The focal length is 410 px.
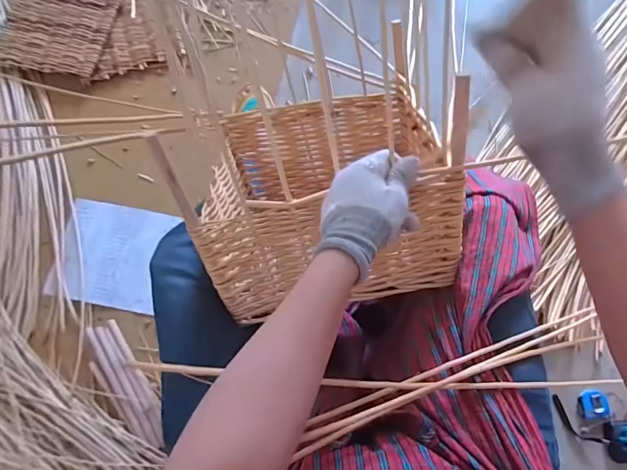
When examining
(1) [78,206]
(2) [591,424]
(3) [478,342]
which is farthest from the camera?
(1) [78,206]

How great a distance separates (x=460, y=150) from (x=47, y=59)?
1.063 meters

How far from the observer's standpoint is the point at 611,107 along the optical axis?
0.880 meters

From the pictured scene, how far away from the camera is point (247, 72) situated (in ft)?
3.429

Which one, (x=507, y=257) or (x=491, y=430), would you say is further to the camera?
(x=507, y=257)

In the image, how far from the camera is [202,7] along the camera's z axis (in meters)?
1.082

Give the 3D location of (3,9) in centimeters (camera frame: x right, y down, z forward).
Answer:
(-74.3, -54.7, 114.0)

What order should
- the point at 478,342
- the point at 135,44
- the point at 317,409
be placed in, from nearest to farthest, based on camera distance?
1. the point at 478,342
2. the point at 317,409
3. the point at 135,44

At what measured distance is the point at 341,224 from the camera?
0.371m

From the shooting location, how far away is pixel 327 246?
0.362 meters

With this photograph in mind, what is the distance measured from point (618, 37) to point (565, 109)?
0.905 meters

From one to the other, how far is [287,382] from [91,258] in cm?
77.5

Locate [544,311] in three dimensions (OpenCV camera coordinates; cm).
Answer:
(46.3, 15.3, 74.7)

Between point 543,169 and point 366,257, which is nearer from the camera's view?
point 543,169

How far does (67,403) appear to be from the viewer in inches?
32.52

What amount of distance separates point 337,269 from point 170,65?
0.921 metres

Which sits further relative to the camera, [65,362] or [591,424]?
[65,362]

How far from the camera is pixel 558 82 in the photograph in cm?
28.6

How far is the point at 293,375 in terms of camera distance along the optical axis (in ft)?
1.049

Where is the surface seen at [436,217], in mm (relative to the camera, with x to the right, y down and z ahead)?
(150, -21, 475)

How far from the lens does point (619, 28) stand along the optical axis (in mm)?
906

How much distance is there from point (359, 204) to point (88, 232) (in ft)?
2.576

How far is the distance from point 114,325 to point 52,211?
0.996ft
